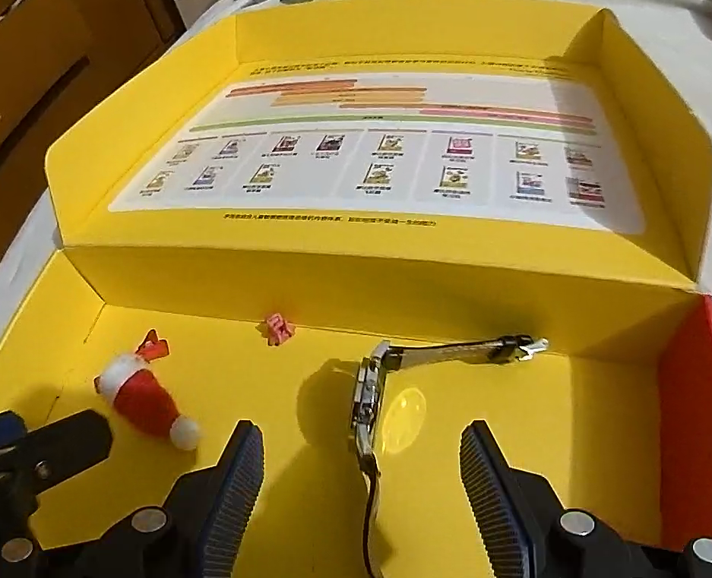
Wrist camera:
The real-world distance between pixel [491, 203] and pixel [605, 197] is approximately 0.055 metres.
The scene depth at pixel [376, 102] is 0.283 metres.
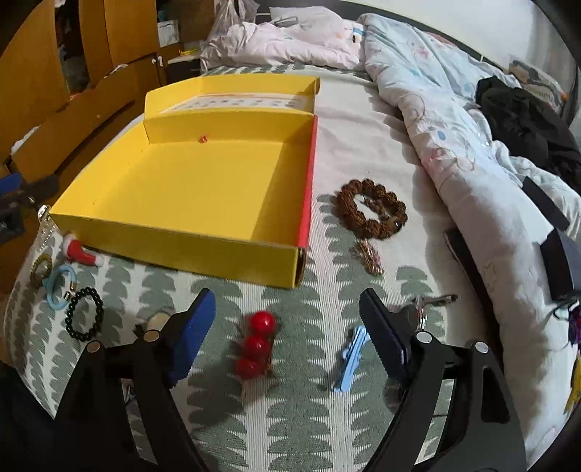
The real-world distance between pixel [248, 191] and pixel [134, 330] is approximately 0.196 metres.
The scene depth at pixel [423, 239] is 0.239 metres.
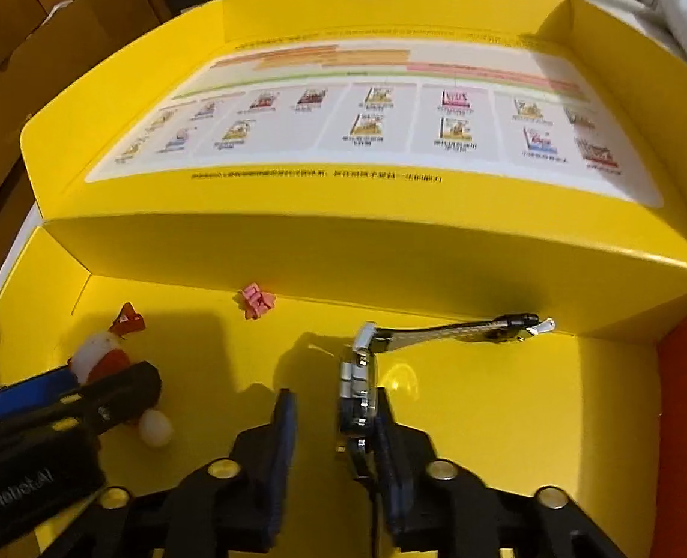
The real-world distance between pixel [177, 285] and pixel [110, 391] is approximately 0.081 metres.
The scene depth at pixel [177, 285] is 0.179 metres.
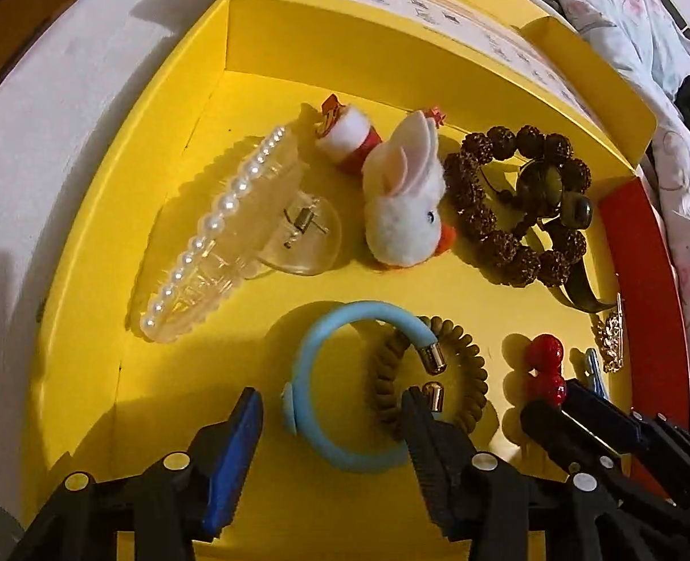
The real-world distance between pixel [305, 13] and pixel [458, 82] is approximately 0.098 metres.
The scene depth at pixel [374, 220] is 0.121 metres.
